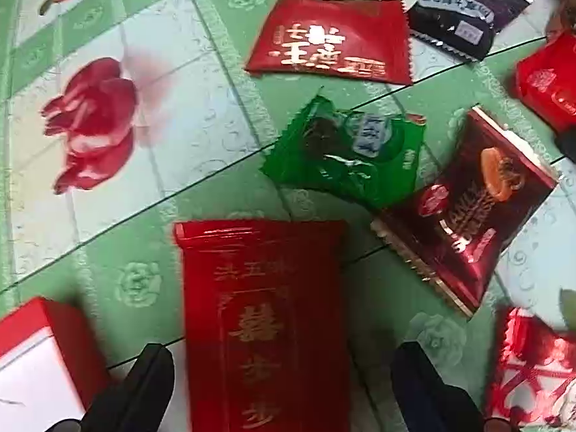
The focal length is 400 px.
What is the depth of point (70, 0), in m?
0.235
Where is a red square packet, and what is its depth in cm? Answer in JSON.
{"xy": [334, 39], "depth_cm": 15.4}
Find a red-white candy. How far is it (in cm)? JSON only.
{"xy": [569, 384], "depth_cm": 10.2}
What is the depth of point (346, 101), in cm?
16.1
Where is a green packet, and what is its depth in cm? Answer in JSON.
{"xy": [347, 150], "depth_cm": 13.8}
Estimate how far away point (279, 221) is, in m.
0.148
